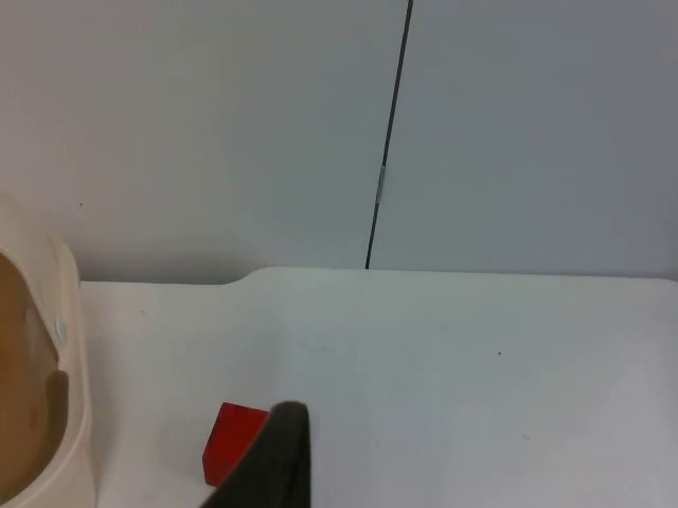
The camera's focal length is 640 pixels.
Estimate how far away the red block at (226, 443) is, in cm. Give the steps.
True size ≈ 6.9 cm
Edge pixels: (207, 483), (245, 407)
Apparent size = √((245 - 207)² + (483 - 407)²) = 85 px
Distance = focal length · true size / apparent size = 640 · 6.9 / 85 = 52.0 cm
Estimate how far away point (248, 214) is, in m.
0.66
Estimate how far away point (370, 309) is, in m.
0.69
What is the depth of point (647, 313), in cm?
72.0
